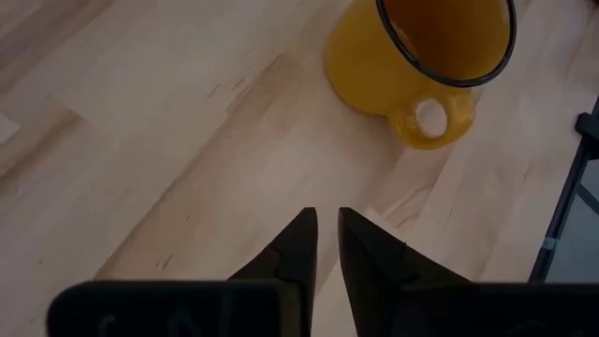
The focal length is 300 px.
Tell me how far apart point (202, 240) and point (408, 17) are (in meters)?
0.25

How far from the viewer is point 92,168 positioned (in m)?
0.20

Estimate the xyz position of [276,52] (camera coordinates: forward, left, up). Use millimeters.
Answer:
(254, 21, 100)

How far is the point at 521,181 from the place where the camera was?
0.33m

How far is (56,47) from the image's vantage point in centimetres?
20.3

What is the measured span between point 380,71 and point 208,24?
0.14m

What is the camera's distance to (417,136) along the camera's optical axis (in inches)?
9.19

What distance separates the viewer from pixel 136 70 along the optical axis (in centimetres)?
21.7

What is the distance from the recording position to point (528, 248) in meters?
0.32

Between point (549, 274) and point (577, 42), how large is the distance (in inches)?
11.83

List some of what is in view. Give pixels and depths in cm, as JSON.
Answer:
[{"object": "mug", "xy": [411, 65], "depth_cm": 18.2}]

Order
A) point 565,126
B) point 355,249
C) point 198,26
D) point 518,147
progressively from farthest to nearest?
point 565,126 > point 518,147 > point 198,26 > point 355,249

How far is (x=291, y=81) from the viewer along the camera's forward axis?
25.5 cm

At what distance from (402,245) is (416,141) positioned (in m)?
0.18

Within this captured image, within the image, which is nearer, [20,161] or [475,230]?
[20,161]

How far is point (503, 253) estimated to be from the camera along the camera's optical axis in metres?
0.31

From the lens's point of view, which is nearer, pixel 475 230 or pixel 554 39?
pixel 475 230

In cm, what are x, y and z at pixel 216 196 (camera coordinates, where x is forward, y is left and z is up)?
(22.5, 6.3, -1.8)
